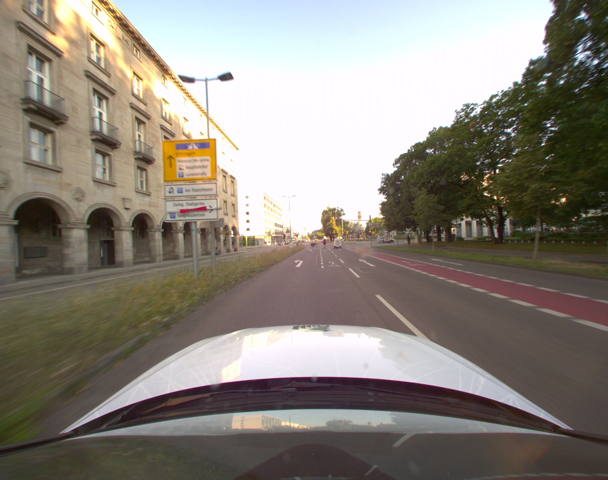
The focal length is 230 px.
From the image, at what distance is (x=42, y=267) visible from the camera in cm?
1570

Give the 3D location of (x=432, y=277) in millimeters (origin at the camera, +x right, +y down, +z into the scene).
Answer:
(4854, 1497, 8889)

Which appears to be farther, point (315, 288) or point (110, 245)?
point (110, 245)

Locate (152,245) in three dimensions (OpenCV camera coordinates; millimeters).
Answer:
(-14979, 649, 21815)

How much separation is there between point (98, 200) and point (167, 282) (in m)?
15.3

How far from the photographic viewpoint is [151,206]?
2153cm

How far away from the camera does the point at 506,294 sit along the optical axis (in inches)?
239

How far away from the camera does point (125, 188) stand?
61.3ft

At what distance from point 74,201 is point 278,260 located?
13.7 metres

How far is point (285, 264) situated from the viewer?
572 inches

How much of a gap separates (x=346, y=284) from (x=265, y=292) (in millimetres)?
2790

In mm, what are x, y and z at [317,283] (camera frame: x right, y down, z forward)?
(327, 1580, 8089)

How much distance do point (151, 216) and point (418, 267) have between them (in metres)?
22.9

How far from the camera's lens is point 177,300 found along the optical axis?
15.7ft

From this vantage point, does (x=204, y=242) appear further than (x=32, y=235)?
Yes

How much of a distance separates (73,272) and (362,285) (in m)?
18.2

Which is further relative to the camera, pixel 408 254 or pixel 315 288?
pixel 408 254

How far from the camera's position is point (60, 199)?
14.0 m

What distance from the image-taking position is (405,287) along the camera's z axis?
7.12 meters

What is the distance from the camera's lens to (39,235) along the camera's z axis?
15625mm

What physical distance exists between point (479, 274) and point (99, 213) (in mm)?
27774

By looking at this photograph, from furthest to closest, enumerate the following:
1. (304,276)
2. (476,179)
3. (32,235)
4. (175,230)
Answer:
(175,230) → (476,179) → (32,235) → (304,276)

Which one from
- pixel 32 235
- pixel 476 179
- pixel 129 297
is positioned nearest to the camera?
pixel 129 297
